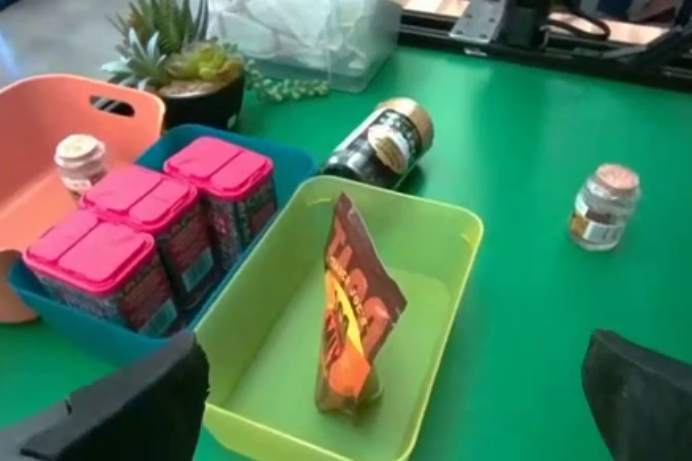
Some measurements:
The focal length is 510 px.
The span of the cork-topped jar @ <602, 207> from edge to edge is 1.7 in.
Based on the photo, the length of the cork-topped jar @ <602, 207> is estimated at 2.7 in.
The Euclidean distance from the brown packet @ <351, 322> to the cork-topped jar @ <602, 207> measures 9.5 in.
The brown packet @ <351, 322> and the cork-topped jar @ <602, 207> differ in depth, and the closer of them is the brown packet.
